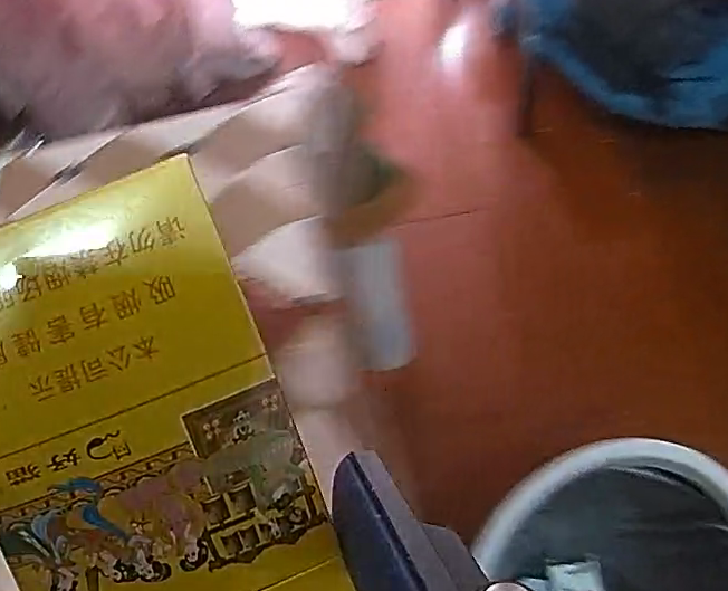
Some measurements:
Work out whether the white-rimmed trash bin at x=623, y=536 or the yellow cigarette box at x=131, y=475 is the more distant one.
The white-rimmed trash bin

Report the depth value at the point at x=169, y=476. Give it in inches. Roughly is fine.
4 inches

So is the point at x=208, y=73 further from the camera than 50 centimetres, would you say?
Yep

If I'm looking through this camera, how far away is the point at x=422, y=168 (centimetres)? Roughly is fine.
95 centimetres

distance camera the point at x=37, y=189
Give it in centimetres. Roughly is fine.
43 centimetres

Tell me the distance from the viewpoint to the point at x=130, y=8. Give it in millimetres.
885 millimetres

